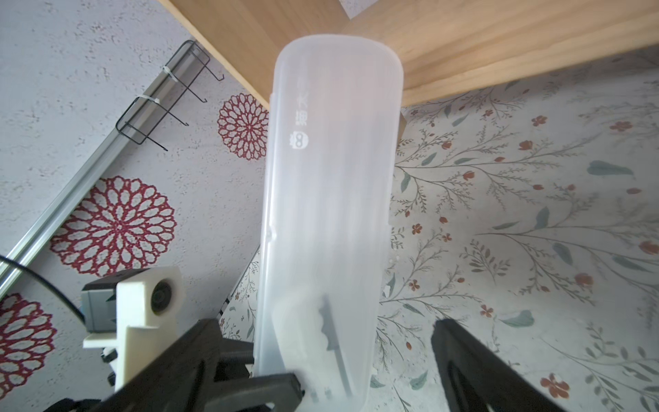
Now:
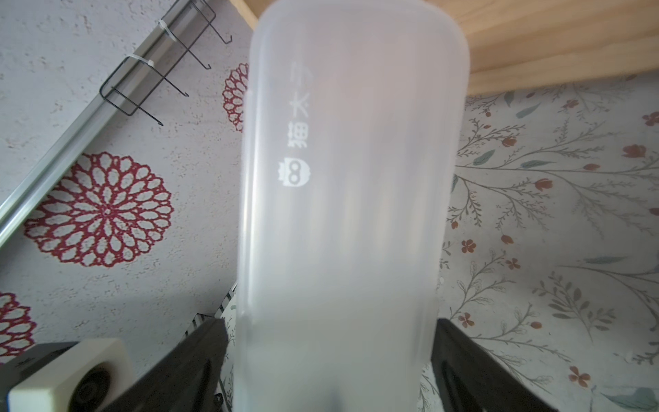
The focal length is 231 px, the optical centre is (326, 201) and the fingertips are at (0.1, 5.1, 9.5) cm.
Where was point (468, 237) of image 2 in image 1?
[417, 222]
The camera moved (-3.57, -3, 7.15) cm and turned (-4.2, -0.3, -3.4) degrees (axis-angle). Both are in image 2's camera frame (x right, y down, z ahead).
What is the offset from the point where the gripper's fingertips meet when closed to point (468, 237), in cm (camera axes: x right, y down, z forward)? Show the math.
In image 1: (417, 222)
Lens distortion: small
Without the rotation = (417, 222) rotated by (4.2, 0.3, 3.4) degrees = (417, 210)
Parallax in x = 417 - 468 = -51 px
Pixels from centre = 417 - 326 = 91 px
Depth = (focal length · move right - pixels from centre · move ahead) / parallax = (231 · (-3.57) - 91 · 7.15) / (-51) = (-824.67 - 650.65) / (-51) = -1475.32 / (-51) = 28.9 cm
Right of the camera ≈ 17.8 cm
Down from the camera ≈ 4.2 cm
From the fingertips = (right, down, depth) - fingertips = (17.8, 4.2, 28.9) - (0.1, 5.1, 9.5) = (17.7, -0.9, 19.4) cm
Between the fingers? no
